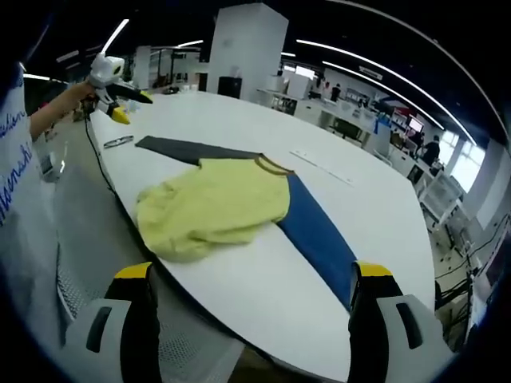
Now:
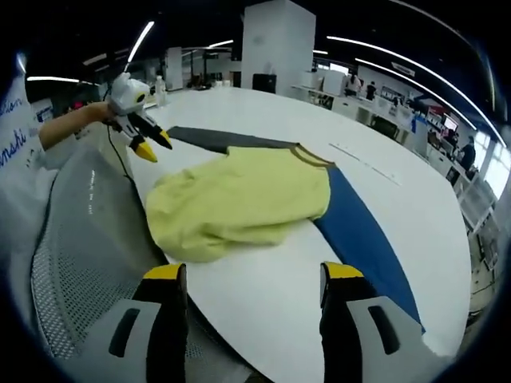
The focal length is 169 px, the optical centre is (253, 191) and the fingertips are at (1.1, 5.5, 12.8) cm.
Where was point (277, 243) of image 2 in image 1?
[249, 242]
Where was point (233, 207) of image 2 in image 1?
[211, 215]
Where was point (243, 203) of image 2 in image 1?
[218, 210]
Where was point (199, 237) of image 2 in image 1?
[188, 241]
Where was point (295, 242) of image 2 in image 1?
[263, 241]
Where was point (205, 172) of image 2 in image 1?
[183, 185]
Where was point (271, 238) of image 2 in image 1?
[245, 239]
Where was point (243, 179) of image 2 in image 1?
[216, 189]
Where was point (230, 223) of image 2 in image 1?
[212, 228]
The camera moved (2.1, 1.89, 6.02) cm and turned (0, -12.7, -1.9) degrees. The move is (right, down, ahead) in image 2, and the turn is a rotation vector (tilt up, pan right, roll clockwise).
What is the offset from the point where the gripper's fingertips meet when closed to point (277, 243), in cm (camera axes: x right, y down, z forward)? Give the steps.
Match in image 1: (249, 242)
Lens distortion: small
Corrected for the turn = (249, 242) rotated by (0, 12.7, 1.9) degrees = (285, 243)
Disparity in x = 285 − 277 = 8 px, too small to triangulate
Estimated depth ≈ 24.1 cm
Right of the camera ≈ 3.5 cm
Down from the camera ≈ 7.6 cm
From the fingertips = (right, down, depth) − fingertips = (3.5, 7.6, 24.1) − (1.1, 5.5, 12.8) = (2.4, 2.1, 11.3) cm
If I closed now, would that point be between the fingertips? no
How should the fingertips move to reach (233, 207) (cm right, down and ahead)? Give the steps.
Match in image 1: (211, 215)
Lens distortion: too large to triangulate
Estimated depth ≈ 27.6 cm
Right of the camera = (x − centre x) × depth / focal length = (233 − 253) × 27.6 / 169 = -3.3 cm
Down from the camera = (y − centre y) × depth / focal length = (207 − 191) × 27.6 / 169 = 2.6 cm
From the fingertips = (right, down, depth) − fingertips = (-3.3, 2.6, 27.6) − (1.1, 5.5, 12.8) = (-4.4, -2.9, 14.8) cm
If I closed now, would that point be between the fingertips? no
